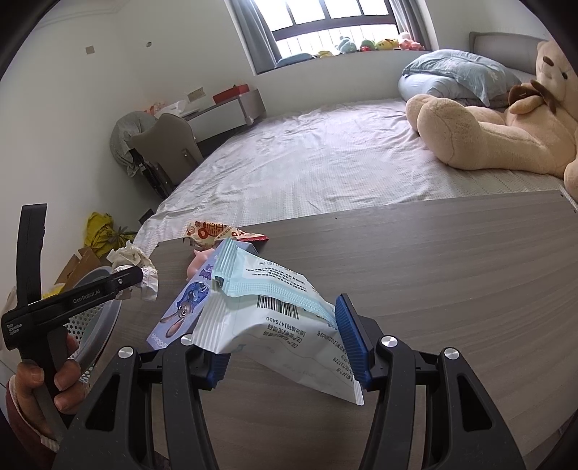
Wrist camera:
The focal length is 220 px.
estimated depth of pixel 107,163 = 114.8 centimeters.
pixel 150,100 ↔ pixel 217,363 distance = 231.7 centimeters.
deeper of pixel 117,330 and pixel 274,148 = Pixel 274,148.
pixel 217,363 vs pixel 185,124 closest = Pixel 217,363.
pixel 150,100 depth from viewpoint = 144.8 centimeters.
